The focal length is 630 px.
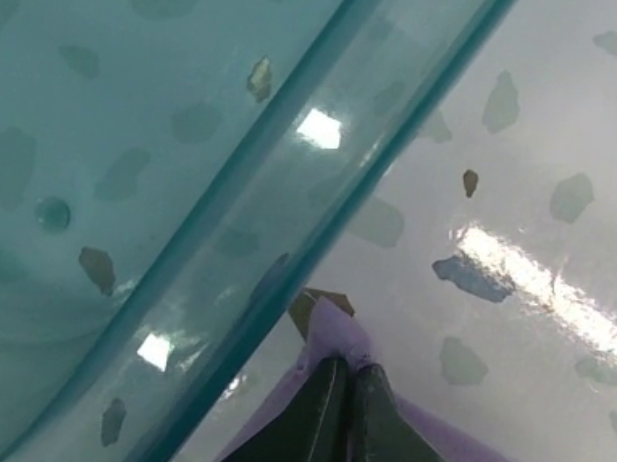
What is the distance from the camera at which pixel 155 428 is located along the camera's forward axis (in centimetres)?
15.9

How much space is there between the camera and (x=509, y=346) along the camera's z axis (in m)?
0.146

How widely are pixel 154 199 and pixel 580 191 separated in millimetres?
101

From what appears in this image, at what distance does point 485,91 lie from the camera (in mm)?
145

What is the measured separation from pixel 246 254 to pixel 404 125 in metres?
0.049

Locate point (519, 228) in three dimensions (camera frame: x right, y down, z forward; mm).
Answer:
(50, -1, 145)

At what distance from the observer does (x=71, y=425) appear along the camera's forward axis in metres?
0.162

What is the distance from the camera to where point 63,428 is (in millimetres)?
163

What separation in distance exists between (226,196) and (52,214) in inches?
1.69

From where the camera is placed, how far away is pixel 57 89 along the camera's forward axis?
0.521 ft

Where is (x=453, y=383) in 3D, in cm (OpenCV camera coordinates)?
(3.5, 3.7, 14.8)

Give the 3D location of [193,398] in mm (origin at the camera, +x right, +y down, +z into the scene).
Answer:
(-28, 41, 158)

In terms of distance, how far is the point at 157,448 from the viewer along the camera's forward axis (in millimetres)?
160

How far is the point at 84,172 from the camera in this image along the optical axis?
0.521ft

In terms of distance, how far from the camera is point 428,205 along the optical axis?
14.8 cm

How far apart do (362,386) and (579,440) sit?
0.209 feet

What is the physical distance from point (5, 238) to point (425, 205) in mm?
102
